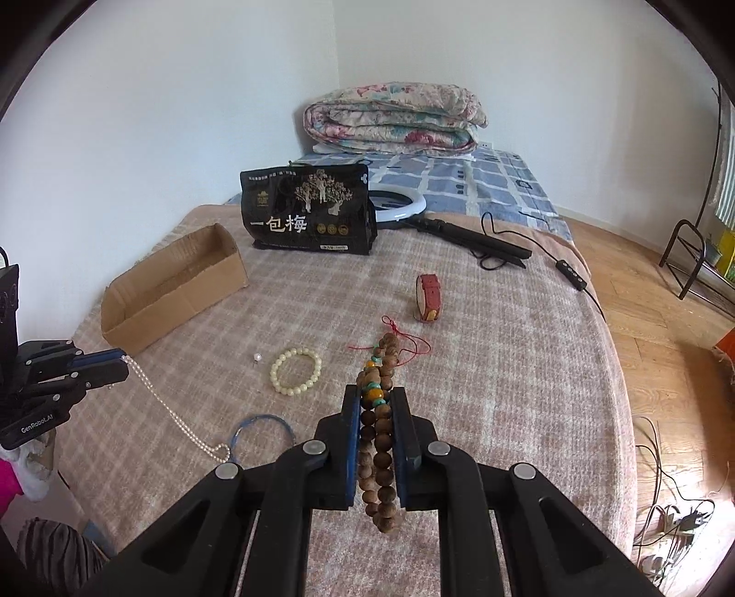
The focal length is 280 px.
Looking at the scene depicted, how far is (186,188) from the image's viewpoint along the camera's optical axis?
2.040 ft

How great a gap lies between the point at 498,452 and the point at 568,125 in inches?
66.40

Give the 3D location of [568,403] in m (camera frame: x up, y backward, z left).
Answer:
(-0.094, -0.248, -0.220)

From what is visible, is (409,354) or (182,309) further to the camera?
(182,309)

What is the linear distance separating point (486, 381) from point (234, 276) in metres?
0.374

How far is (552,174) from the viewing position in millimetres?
1213

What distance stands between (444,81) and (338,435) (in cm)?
166.1

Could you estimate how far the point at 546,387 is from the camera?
0.266 metres

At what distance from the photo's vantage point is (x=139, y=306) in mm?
395

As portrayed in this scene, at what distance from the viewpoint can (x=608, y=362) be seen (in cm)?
27.4

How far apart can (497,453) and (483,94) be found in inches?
63.45

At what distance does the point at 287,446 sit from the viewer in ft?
0.801

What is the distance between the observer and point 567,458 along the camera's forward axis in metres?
0.207

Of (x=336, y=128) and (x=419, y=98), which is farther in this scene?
(x=336, y=128)

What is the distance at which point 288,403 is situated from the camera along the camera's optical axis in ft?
0.911

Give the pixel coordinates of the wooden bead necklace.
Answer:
[379,441]

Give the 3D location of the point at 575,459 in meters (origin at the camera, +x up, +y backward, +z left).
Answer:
(-0.143, -0.203, -0.208)

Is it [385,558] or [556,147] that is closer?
[385,558]
